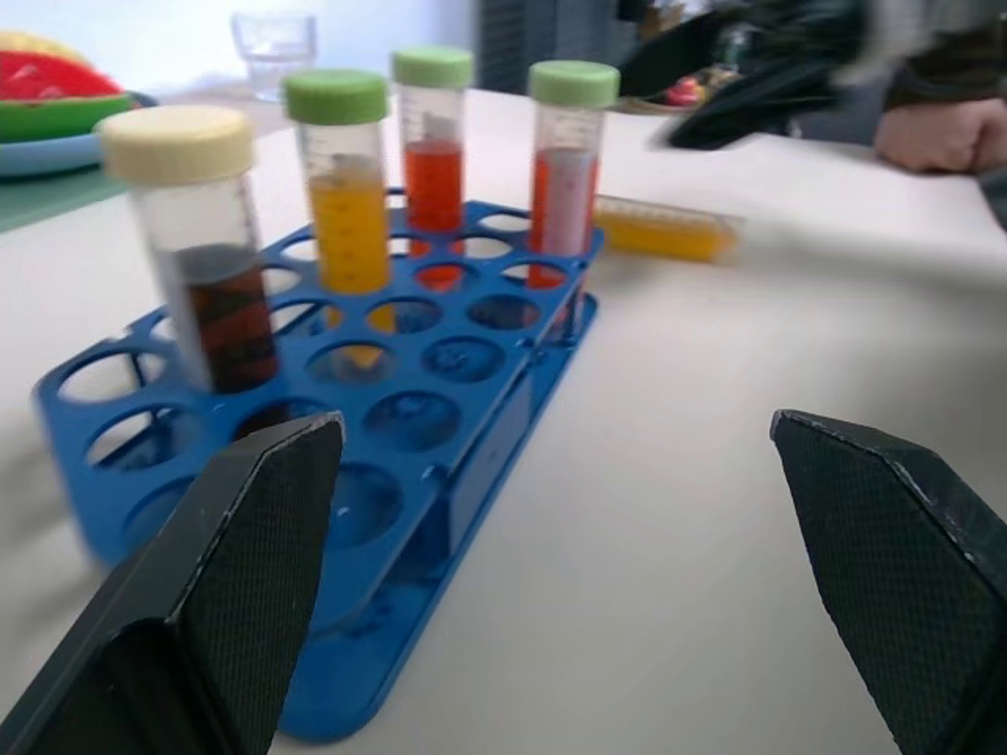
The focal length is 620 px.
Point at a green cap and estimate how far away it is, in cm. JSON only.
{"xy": [337, 95], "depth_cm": 20.1}
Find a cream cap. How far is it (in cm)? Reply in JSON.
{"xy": [173, 145], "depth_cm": 14.7}
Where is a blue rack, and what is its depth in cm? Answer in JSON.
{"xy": [442, 405], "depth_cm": 18.8}
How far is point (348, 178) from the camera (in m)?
0.220
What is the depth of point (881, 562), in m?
0.073
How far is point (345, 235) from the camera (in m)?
0.230
